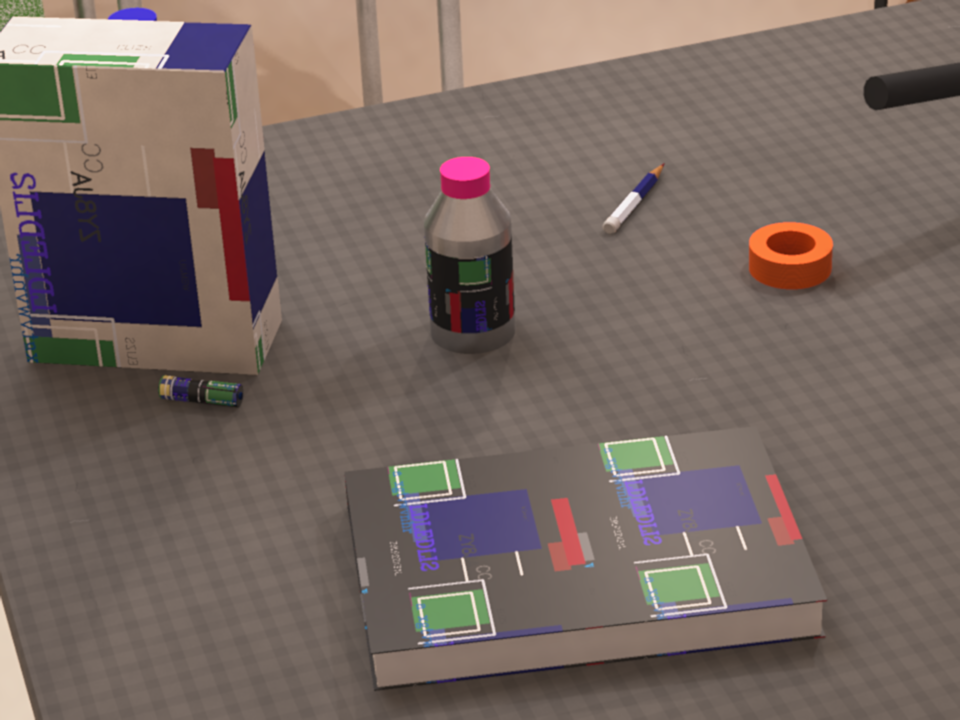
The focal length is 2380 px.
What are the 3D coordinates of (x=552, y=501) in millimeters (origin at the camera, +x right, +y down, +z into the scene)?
(40, 78, 1304)

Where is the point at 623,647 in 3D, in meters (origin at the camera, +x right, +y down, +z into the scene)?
(0.074, 0.148, 1.223)

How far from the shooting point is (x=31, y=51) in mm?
1389

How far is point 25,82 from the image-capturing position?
4.532 ft

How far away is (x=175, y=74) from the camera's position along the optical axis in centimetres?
136.2

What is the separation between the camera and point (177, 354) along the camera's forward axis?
4.821 ft

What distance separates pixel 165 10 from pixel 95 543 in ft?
8.148

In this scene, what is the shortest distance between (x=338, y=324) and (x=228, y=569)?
25.5 cm

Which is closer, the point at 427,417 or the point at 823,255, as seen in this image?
the point at 427,417

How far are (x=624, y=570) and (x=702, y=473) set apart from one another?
9.7 cm

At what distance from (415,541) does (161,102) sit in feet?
0.996

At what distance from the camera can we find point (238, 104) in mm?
1389

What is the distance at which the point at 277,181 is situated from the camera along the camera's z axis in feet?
5.511

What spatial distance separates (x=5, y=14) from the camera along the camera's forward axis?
281.4cm

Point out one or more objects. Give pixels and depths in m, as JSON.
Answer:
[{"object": "book", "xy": [577, 558], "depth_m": 1.260}, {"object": "box", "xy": [137, 194], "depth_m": 1.411}]

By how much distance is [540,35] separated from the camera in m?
3.579

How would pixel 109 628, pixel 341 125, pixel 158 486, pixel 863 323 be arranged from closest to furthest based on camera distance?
1. pixel 109 628
2. pixel 158 486
3. pixel 863 323
4. pixel 341 125

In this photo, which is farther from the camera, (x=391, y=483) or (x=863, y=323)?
(x=863, y=323)
